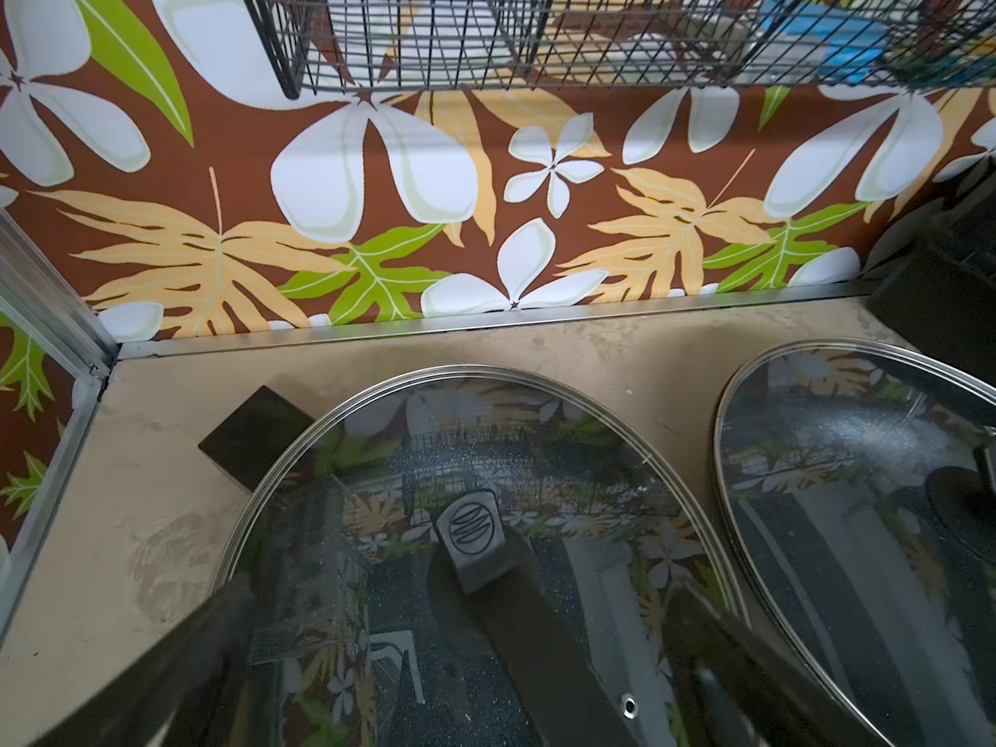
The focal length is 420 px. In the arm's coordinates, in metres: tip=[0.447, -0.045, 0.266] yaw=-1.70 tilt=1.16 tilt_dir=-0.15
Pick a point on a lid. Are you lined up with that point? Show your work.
Lid: at (950, 512)
Spot straight below the gripper: (444, 694)
Offset right in the image ~ 0.313 m
Offset up in the image ~ 0.079 m
Image right, in the arm's axes = (cos(yaw), sin(yaw)) = (cos(-1.70), sin(-1.70)) = (-0.129, -0.992)
Image up, in the arm's axes = (-sin(yaw), cos(yaw)) = (0.992, -0.129)
Move = offset right * image right + offset up * image up = 0.313 * (-0.129, -0.992) + 0.079 * (0.992, -0.129) = (0.038, -0.321) m
New position = tip + move = (0.447, -0.045) + (0.038, -0.321) = (0.485, -0.366) m
Distance to move = sqrt(0.038**2 + (-0.321)**2) = 0.323 m
Lined up (within 0.02 m)? 0.323 >= 0.02, so no
